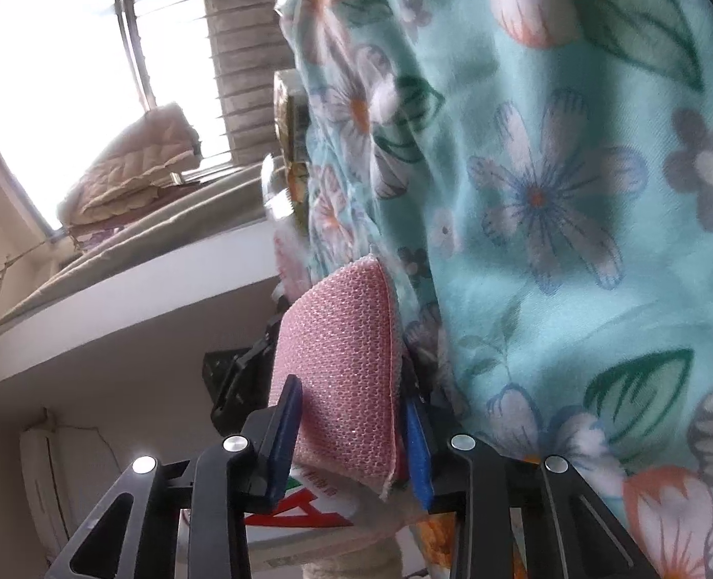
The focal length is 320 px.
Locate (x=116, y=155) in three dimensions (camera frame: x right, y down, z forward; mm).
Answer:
(-1388, -809, 1316)

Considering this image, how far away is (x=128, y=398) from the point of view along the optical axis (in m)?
1.131

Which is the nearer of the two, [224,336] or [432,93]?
[432,93]

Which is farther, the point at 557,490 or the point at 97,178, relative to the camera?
the point at 97,178

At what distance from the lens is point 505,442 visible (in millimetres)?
86

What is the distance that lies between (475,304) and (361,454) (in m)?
0.063

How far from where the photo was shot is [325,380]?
0.113m

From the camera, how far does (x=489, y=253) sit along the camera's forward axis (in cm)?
7.8

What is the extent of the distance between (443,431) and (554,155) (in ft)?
0.253

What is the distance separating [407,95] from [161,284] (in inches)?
49.14

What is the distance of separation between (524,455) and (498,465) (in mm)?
24

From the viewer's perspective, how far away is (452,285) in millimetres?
102

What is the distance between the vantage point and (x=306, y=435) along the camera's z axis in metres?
0.110

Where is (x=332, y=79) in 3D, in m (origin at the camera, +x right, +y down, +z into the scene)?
(-0.010, -0.093, 0.116)

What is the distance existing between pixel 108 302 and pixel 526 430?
4.623 ft

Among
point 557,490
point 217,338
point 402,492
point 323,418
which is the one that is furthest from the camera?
point 217,338

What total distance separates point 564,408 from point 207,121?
2.333 metres

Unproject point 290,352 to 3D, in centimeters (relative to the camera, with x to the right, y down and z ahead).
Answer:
(-2.9, 2.7, 13.2)

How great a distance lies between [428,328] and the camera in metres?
0.130

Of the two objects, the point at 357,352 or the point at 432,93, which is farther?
the point at 357,352

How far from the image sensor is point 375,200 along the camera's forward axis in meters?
0.125

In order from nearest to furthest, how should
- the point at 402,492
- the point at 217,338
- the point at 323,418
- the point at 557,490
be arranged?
the point at 557,490
the point at 323,418
the point at 402,492
the point at 217,338

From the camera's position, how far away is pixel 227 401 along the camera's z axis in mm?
243
